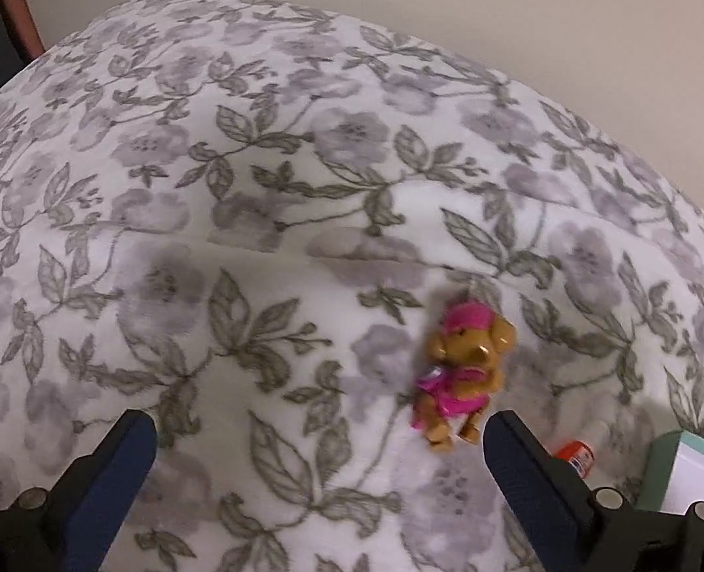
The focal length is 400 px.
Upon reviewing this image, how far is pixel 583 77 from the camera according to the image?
32.1 centimetres

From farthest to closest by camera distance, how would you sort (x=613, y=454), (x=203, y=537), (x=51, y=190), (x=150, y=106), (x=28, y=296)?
(x=150, y=106)
(x=51, y=190)
(x=28, y=296)
(x=613, y=454)
(x=203, y=537)

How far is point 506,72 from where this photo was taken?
36.9 centimetres

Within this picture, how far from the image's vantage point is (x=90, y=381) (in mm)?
206

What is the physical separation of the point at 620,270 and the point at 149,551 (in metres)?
0.37

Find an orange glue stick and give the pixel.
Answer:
(578, 457)

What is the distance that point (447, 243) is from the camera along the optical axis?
0.868ft

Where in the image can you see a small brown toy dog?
(463,375)

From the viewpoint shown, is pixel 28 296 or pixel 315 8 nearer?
pixel 28 296

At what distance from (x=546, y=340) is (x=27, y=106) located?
0.58m

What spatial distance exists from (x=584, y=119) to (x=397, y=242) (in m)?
0.28

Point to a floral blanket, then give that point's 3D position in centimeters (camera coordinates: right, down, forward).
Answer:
[254, 244], at (-6.3, -2.7, 25.6)

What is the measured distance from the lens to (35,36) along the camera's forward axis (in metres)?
0.87

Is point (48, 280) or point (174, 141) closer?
point (48, 280)

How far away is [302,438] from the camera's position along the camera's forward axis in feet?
0.67

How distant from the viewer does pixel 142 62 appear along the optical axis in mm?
358

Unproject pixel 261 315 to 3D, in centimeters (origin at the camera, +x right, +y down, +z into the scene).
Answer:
(-5.3, 1.8, 23.3)

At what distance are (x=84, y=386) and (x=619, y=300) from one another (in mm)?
373

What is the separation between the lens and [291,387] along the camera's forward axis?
0.22m

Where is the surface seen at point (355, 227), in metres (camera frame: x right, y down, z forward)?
(0.002, -0.039, 0.266)
